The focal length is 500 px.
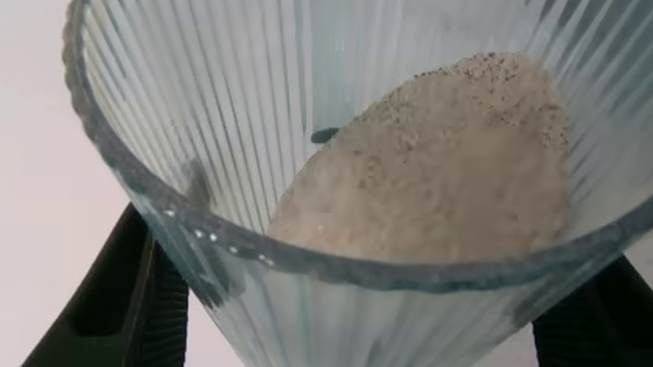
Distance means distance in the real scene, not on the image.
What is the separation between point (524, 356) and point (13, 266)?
46.2 centimetres

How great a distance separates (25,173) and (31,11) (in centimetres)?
12.5

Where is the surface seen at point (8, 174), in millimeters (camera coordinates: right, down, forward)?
(-242, -6, 372)

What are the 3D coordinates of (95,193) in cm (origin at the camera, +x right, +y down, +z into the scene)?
(-19.1, 0.9, 40.7)

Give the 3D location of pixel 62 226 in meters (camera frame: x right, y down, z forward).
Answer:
(-0.222, 0.036, 0.412)

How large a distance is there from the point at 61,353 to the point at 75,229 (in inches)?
15.32

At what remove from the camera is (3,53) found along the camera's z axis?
0.324m

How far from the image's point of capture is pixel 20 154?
36.7cm

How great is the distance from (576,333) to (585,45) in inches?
2.15

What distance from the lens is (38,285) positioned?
1.450 ft

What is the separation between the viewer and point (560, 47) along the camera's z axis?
4.14 inches

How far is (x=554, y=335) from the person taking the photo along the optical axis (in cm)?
9.6

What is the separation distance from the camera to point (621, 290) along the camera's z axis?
87 mm

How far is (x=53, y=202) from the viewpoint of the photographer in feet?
1.303

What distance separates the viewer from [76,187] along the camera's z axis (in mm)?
399

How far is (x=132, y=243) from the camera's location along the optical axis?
0.298ft
